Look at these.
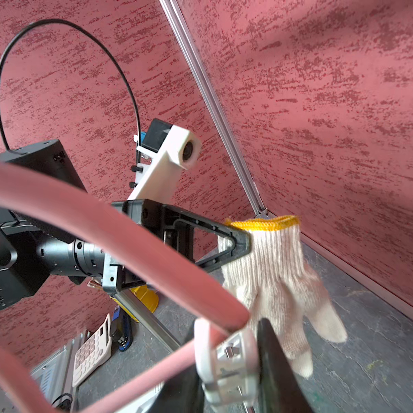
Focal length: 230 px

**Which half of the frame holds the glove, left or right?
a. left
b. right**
b

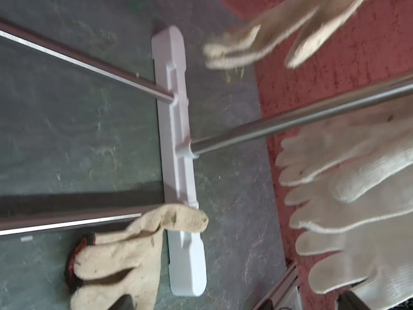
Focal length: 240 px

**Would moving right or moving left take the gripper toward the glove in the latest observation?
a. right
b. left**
b

